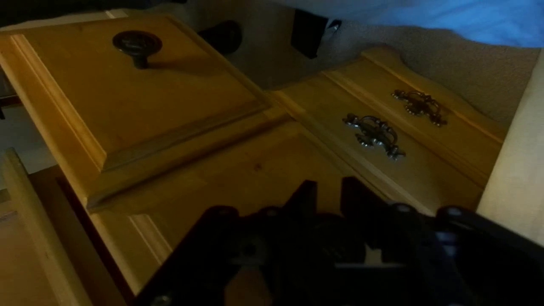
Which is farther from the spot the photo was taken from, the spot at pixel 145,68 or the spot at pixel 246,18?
The spot at pixel 246,18.
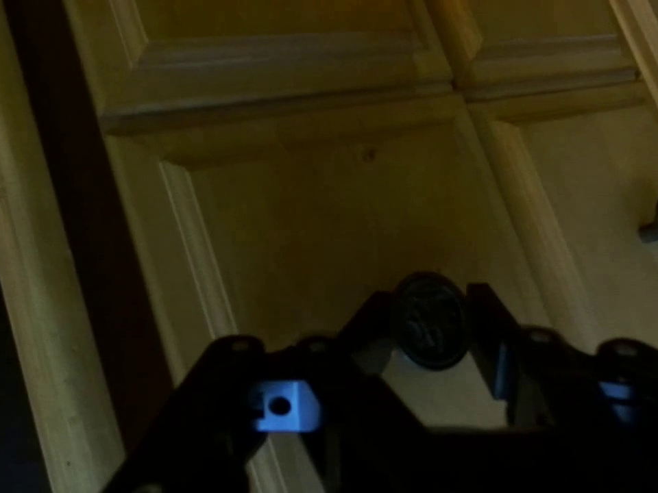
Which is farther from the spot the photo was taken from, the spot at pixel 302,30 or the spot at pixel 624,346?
The spot at pixel 302,30.
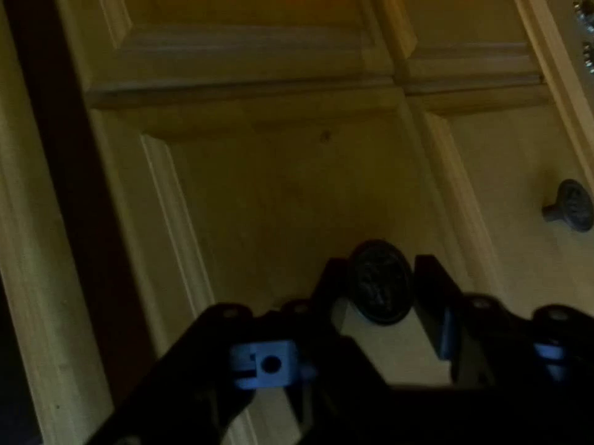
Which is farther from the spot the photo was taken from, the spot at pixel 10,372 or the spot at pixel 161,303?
The spot at pixel 10,372.
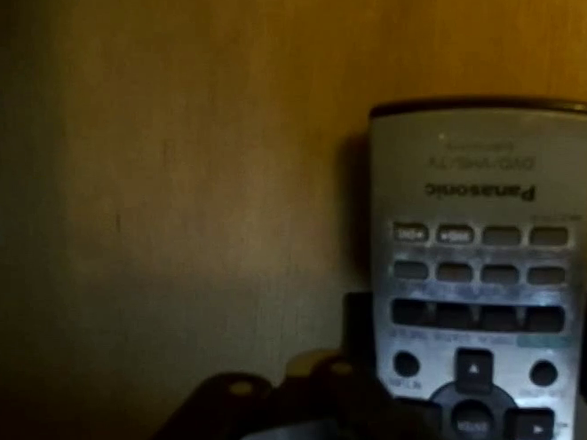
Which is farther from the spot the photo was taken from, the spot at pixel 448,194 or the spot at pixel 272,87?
The spot at pixel 272,87.
